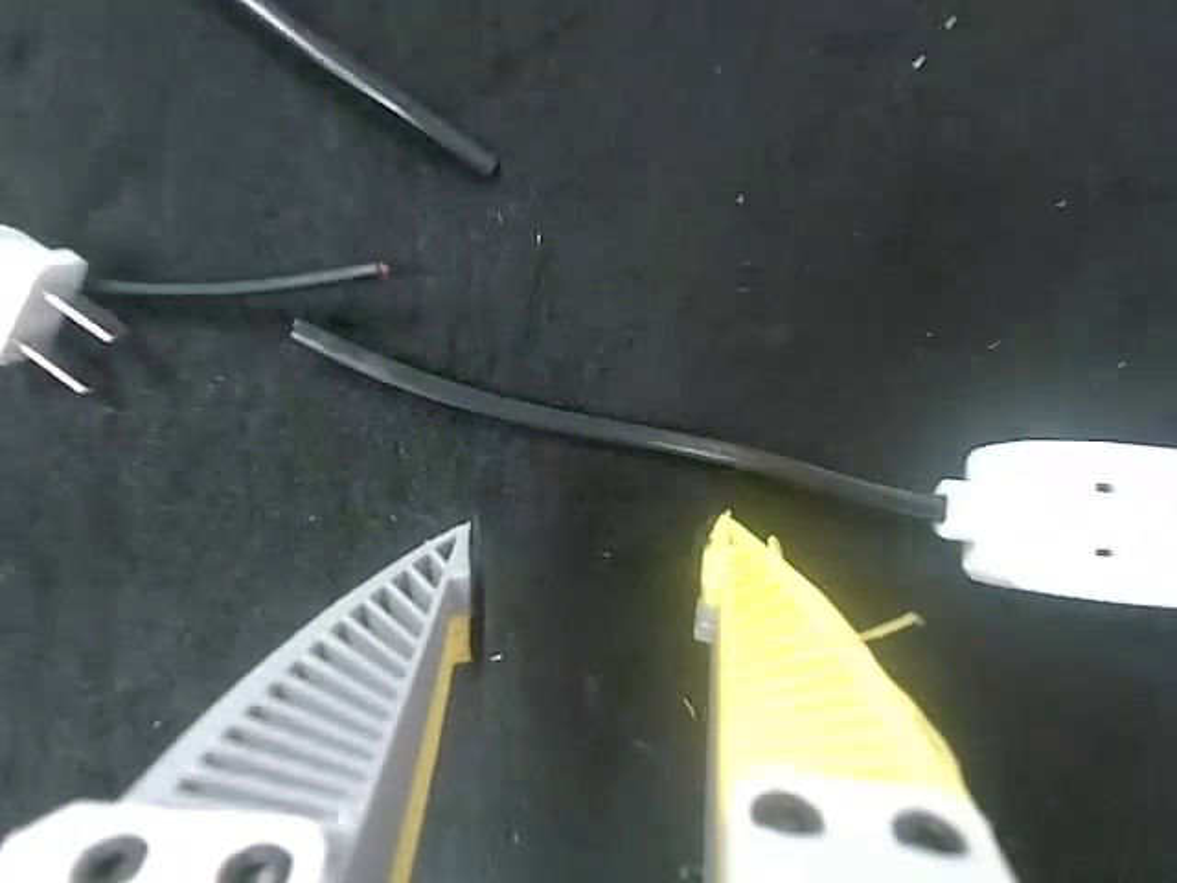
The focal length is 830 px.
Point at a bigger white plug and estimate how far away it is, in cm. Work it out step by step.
Pixel: (43, 276)
Opposite edges: (32, 361), (72, 252)
Apparent span = sqrt((72 - 32)^2 + (361 - 252)^2) = 116 px
True span: about 2.2 cm
Distance from the camera = focal length * true span / apparent span = 830 * 2.2 / 116 = 15.7 cm
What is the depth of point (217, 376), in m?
0.169
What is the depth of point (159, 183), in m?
0.176
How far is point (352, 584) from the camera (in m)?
0.164
